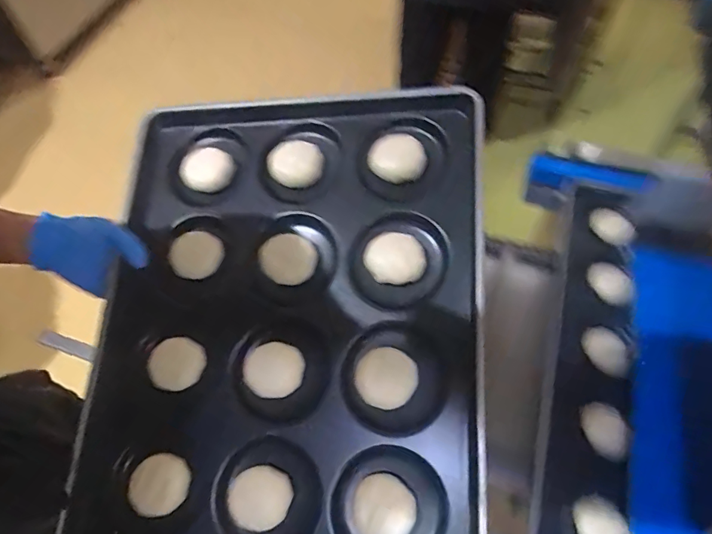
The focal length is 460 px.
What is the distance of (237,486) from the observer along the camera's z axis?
1.436ft

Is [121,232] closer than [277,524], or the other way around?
[277,524]

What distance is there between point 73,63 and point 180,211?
6.701 ft

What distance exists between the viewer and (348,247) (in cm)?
48.8

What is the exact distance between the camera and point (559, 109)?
195.3cm

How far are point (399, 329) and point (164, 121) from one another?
368 mm

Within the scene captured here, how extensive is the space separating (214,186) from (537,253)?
1.735 feet

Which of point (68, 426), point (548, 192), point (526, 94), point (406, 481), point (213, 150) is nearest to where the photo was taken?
point (406, 481)

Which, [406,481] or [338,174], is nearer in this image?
[406,481]

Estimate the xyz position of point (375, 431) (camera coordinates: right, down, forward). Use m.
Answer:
(0.019, 0.155, 0.430)

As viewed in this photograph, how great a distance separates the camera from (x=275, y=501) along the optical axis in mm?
431

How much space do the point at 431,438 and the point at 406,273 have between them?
15.8 cm

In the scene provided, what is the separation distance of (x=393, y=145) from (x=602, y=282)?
43.7 centimetres

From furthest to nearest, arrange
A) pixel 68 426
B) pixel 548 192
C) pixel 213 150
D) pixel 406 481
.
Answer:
pixel 548 192 → pixel 213 150 → pixel 68 426 → pixel 406 481

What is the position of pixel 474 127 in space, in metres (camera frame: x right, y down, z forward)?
(0.124, -0.145, 0.476)

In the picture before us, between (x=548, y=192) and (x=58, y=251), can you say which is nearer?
(x=58, y=251)

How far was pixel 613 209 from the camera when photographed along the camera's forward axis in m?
0.784

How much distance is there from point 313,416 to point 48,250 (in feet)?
1.100

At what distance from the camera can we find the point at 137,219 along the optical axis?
53.8cm

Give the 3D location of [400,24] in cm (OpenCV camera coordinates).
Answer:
(14.4, -77.6, 147.1)

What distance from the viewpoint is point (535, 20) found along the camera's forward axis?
2.004 m

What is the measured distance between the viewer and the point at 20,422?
435 millimetres

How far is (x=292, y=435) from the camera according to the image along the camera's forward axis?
447 mm
